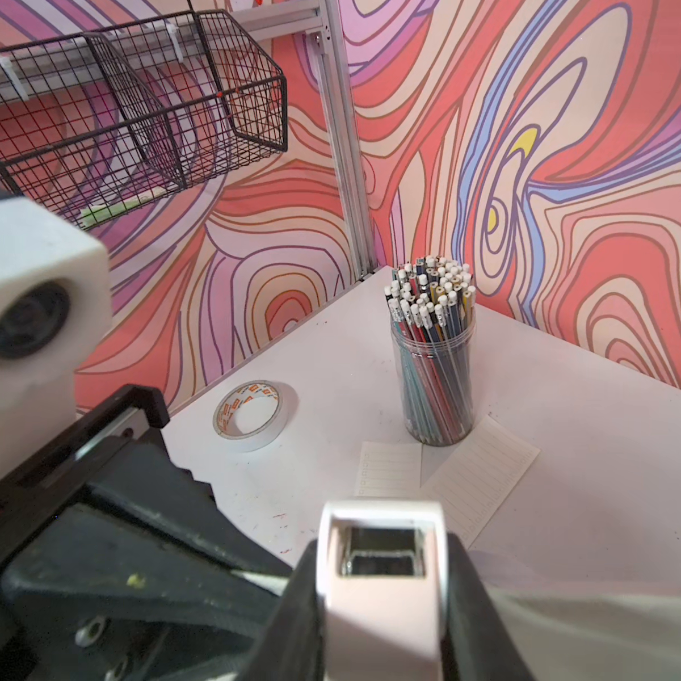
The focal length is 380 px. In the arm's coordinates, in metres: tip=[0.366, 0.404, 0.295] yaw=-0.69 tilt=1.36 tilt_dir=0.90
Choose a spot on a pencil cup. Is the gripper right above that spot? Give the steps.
Pencil cup: at (434, 359)
Where the gripper would land: (389, 557)
Error right in the picture ~ 0.027 m
Error up in the picture ~ 0.226 m
Picture right, in the arm's axes = (cos(yaw), sin(yaw)) = (cos(-0.69), sin(-0.69)) = (0.771, -0.637)
Picture up, in the arm's axes = (-sin(yaw), cos(yaw)) = (0.637, 0.771)
Move = error right * picture right + error up * picture up = 0.027 * (0.771, -0.637) + 0.226 * (0.637, 0.771) = (0.165, 0.157) m
New position = tip + move = (0.366, 0.404) + (0.165, 0.157) = (0.531, 0.561) m
Length of the move = sqrt(0.165**2 + 0.157**2) = 0.228 m
Lined up (within 0.02 m)? 0.228 >= 0.02, so no
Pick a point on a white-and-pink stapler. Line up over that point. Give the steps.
White-and-pink stapler: at (382, 566)
Where the gripper would land: (389, 557)
Error right in the picture ~ 0.000 m
Error up in the picture ~ -0.005 m
Picture right, in the arm's axes = (cos(yaw), sin(yaw)) = (cos(-0.69), sin(-0.69)) = (0.771, -0.637)
Picture up, in the arm's axes = (-sin(yaw), cos(yaw)) = (0.637, 0.771)
Move = error right * picture right + error up * picture up = 0.000 * (0.771, -0.637) + (-0.005) * (0.637, 0.771) = (-0.003, -0.004) m
New position = tip + move = (0.366, 0.404) + (-0.003, -0.004) = (0.363, 0.400) m
Length of the move = sqrt((-0.003)**2 + (-0.004)**2) = 0.005 m
Already lined up (within 0.02 m)? 0.005 < 0.02, so yes
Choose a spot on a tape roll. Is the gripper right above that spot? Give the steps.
Tape roll: at (249, 413)
Where the gripper would land: (389, 557)
Error right in the picture ~ -0.212 m
Error up in the picture ~ 0.289 m
Picture right, in the arm's axes = (cos(yaw), sin(yaw)) = (cos(-0.69), sin(-0.69)) = (0.771, -0.637)
Picture up, in the arm's axes = (-sin(yaw), cos(yaw)) = (0.637, 0.771)
Move = error right * picture right + error up * picture up = -0.212 * (0.771, -0.637) + 0.289 * (0.637, 0.771) = (0.021, 0.358) m
New position = tip + move = (0.366, 0.404) + (0.021, 0.358) = (0.387, 0.762) m
Length of the move = sqrt(0.021**2 + 0.358**2) = 0.359 m
Lined up (within 0.02 m)? 0.359 >= 0.02, so no
